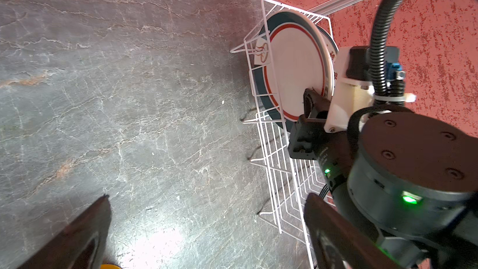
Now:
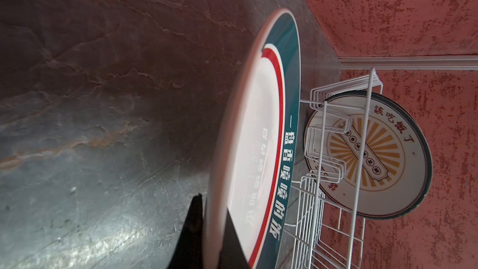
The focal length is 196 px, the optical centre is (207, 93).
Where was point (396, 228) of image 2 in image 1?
hidden
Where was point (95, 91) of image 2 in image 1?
[17, 52]
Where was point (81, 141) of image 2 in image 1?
[14, 80]
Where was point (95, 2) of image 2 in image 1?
[5, 3]
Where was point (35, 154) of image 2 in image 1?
out of view
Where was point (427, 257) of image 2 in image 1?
hidden
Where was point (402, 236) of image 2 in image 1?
hidden
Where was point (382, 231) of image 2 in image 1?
hidden
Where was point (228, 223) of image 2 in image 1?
on the gripper
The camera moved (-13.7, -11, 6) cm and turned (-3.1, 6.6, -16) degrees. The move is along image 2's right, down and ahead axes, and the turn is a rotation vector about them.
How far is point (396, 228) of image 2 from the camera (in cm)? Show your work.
In image 1: hidden, so can't triangulate
Depth by eye ≈ 58.9 cm
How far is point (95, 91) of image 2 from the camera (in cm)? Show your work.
In image 1: (17, 52)
Lens distortion: small
With the camera's turn undone = (17, 52) rotated by (3.1, -6.6, 16) degrees = (-13, -28)
Parallax in y = -28 − 91 = -119 px
Pixels from centre = -28 − 93 = -121 px
Depth = (focal length × move down − pixels from centre × move ahead) ÷ parallax = (196 × (-11) − (-121) × 6) ÷ (-119) = (-2156 − (-726)) ÷ (-119) = -1430 ÷ (-119) = 12.0 cm
